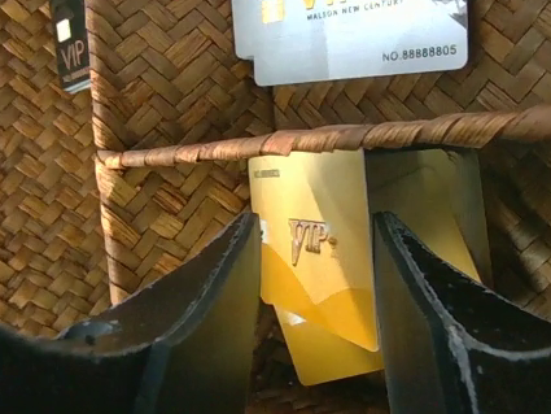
**Question:** what's the side-to-side gap from the fingers to the card @ [353, 14]
Give it in cm.
**Answer:** 1.1 cm right

**Question:** What is the remaining forward travel for the fingers to reach the card @ [353, 14]? Give it in cm.
**Answer:** Around 6.6 cm

